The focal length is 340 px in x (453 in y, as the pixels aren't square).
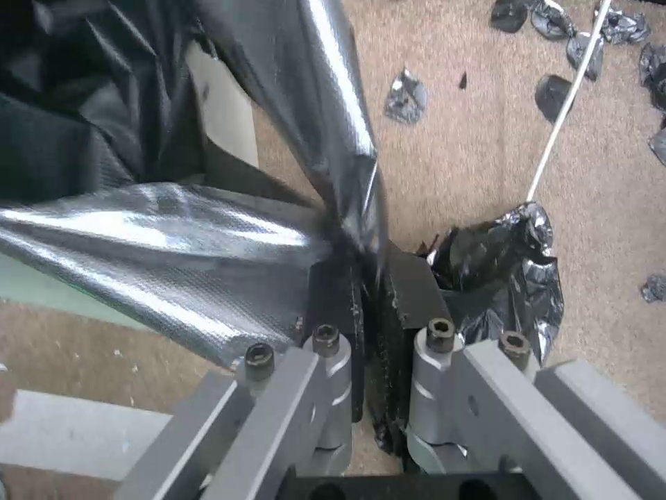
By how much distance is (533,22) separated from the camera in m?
0.491

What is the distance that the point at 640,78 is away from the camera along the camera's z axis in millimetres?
478

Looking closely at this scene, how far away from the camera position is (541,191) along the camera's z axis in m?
0.427

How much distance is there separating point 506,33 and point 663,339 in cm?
35.7

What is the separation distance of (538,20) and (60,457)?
2.406 feet

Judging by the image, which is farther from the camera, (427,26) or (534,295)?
(427,26)

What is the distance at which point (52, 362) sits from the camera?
36.0cm

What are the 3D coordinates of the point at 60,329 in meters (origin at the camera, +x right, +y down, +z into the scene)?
(-0.302, 0.065, 0.369)

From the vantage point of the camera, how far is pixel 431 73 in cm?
46.1

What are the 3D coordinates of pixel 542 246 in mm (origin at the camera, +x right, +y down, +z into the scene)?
(236, -4, 376)

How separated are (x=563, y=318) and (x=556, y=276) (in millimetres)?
94

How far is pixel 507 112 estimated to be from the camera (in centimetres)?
45.4

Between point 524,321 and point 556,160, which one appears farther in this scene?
point 556,160

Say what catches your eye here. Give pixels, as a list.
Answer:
- film (173, 230)

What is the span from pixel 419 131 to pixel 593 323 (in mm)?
272

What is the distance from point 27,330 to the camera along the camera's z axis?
366 mm

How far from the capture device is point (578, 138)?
451mm
